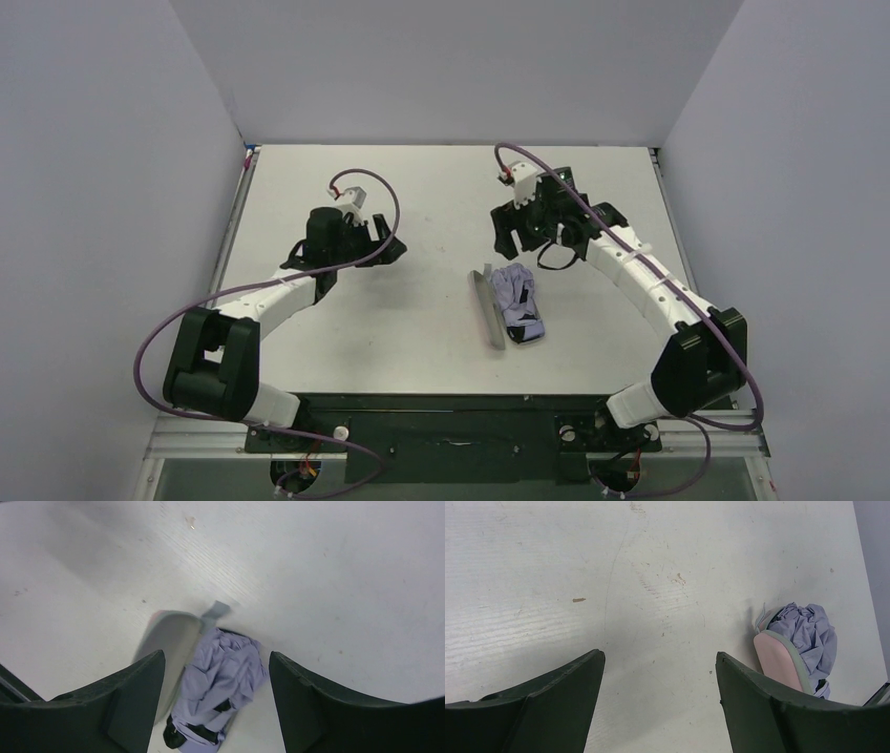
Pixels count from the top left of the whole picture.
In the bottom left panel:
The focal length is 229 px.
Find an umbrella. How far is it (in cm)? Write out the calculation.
Position in the image: (222, 677)
Edges: (181, 677), (240, 708)
Size in pixels = sqrt((240 - 181)^2 + (708 - 677)^2) = 67 px
True size ≈ 7.8 cm
Depth = focal length * true size / size in pixels = 229 * 7.8 / 67 = 26.7 cm
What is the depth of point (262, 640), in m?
0.32
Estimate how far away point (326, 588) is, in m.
0.30
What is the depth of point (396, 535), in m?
0.29
